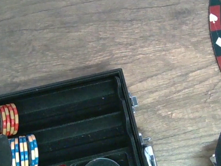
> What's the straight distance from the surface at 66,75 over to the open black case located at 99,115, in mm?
77mm
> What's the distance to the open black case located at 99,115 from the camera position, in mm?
300mm
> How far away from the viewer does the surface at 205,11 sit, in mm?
341mm
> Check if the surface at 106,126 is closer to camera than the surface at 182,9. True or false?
true
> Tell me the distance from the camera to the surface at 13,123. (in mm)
272mm
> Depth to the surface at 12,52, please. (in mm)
335mm
